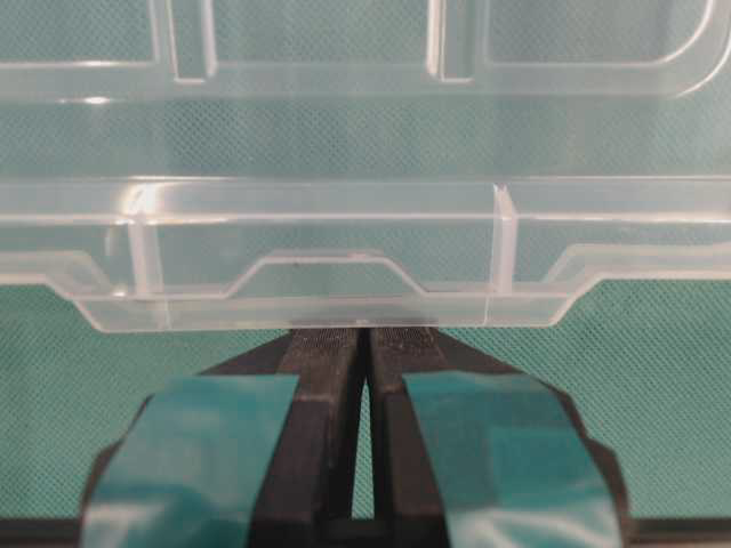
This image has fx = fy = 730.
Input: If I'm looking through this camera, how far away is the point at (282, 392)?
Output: 3.4in.
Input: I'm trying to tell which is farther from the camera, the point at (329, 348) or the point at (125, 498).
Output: The point at (329, 348).
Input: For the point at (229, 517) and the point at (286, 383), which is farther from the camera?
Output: The point at (286, 383).
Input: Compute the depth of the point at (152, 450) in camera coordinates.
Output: 2.9in.
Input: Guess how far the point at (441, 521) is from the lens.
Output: 2.6in.
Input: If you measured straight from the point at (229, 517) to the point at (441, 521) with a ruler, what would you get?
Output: 0.8in.
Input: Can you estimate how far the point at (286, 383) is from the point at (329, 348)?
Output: 0.8in.
